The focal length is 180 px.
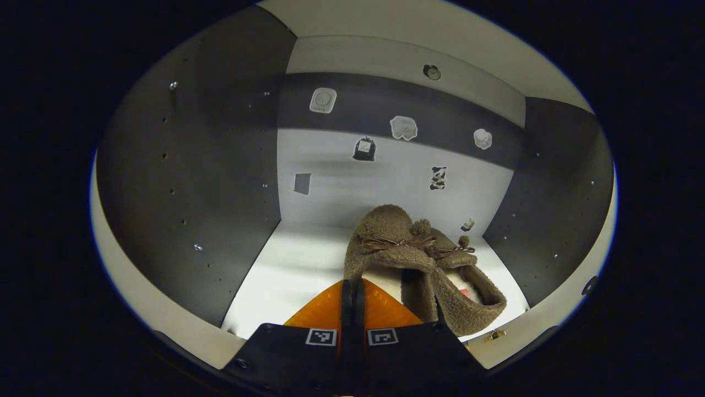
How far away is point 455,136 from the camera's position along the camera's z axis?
0.253 metres

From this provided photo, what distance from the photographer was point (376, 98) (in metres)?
0.227

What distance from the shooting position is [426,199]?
0.318 m

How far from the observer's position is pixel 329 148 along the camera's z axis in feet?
0.884

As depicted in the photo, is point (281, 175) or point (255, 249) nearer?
point (255, 249)

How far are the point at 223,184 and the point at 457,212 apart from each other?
1.360ft

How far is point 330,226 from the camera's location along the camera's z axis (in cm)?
35.1

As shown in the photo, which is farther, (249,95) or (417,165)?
(417,165)

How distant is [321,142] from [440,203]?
0.258 metres

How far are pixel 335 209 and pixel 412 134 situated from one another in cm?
20.5

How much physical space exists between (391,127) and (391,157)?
5.7 cm

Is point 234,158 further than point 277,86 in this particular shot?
No

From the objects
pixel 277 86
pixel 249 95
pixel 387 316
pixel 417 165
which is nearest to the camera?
pixel 387 316

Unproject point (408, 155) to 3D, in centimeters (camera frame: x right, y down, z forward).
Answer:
(9.5, -8.6, 27.6)

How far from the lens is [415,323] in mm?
69

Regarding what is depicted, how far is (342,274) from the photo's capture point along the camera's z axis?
247 mm

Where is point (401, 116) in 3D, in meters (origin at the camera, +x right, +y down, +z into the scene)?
(0.079, -0.152, 0.242)

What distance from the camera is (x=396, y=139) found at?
0.262 meters

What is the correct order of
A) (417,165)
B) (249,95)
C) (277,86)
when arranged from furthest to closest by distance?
(417,165) → (277,86) → (249,95)

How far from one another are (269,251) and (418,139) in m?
0.326

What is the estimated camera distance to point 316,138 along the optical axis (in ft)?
0.853

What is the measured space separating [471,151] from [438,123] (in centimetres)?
9.5

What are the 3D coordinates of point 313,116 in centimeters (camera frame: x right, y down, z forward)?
(-6.0, -14.9, 24.1)
